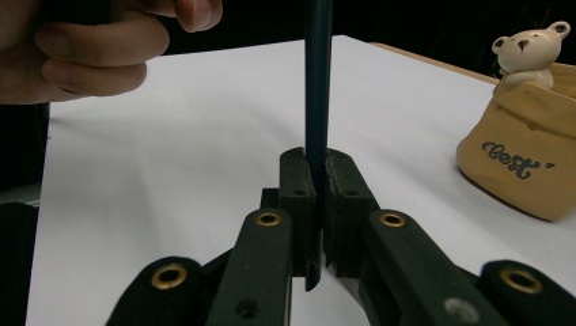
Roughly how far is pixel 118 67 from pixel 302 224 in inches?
4.83

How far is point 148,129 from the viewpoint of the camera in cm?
26.9

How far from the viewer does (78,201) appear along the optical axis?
191 millimetres

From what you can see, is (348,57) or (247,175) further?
(348,57)

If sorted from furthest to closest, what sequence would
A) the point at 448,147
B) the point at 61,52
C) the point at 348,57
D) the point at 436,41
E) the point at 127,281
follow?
1. the point at 436,41
2. the point at 348,57
3. the point at 448,147
4. the point at 127,281
5. the point at 61,52

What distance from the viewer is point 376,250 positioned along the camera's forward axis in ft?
0.21

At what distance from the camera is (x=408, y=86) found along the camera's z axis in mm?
378

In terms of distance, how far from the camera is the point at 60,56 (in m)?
0.13

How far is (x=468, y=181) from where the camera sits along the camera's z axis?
0.715ft

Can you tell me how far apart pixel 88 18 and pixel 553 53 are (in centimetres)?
24.1

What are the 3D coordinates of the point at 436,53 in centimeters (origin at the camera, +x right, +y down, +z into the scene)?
(66.6, -48.8, 131.1)

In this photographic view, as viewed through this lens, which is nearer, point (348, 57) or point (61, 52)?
point (61, 52)

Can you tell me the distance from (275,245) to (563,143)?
0.601 ft

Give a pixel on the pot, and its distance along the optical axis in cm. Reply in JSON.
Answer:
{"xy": [526, 156], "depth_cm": 17.4}

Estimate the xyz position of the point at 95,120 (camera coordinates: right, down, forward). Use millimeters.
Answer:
(-183, -41, 280)

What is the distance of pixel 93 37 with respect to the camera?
0.407 ft

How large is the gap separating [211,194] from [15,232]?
133 millimetres

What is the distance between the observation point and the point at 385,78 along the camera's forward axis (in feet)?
1.32
